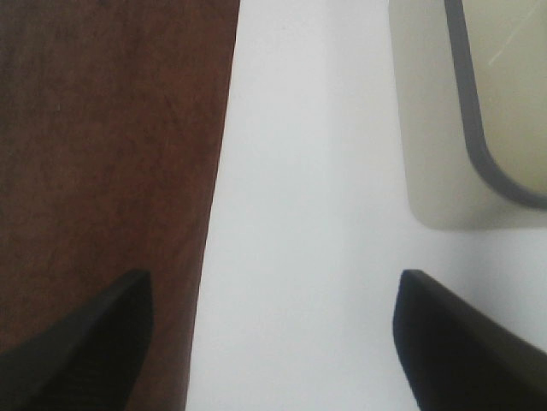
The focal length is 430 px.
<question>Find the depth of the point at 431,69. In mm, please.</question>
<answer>about 388 mm</answer>
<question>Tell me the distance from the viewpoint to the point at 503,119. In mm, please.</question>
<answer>about 487 mm</answer>
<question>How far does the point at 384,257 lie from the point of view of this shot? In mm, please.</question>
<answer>about 463 mm</answer>
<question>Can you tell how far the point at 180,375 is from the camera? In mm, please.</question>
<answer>about 428 mm</answer>
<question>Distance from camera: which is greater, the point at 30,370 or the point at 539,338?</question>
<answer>the point at 539,338</answer>
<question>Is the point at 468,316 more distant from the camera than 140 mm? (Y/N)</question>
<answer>N</answer>
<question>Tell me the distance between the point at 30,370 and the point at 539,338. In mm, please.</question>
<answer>about 498 mm</answer>
